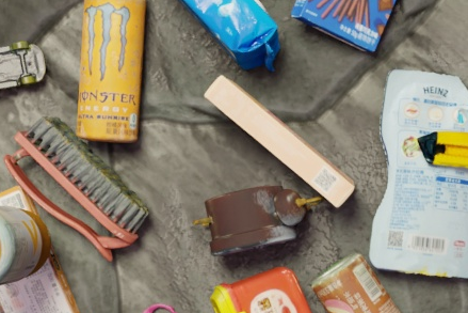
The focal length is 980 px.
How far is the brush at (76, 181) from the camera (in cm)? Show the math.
Edges: (17, 132), (136, 241)
Actual size parallel to the image plane ≈ 15.2 cm
Size in pixels = √((136 − 17)² + (241 − 132)²) = 161 px
Depth = focal length × actual size ÷ size in pixels = 980 × 15.2 ÷ 161 = 92.5 cm
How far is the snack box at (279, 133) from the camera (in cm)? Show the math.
Edges: (212, 83), (348, 198)
Actual size parallel to the image plane ≈ 16.6 cm
Size in pixels = √((348 − 212)² + (198 − 83)²) = 178 px
Depth = focal length × actual size ÷ size in pixels = 980 × 16.6 ÷ 178 = 91.4 cm
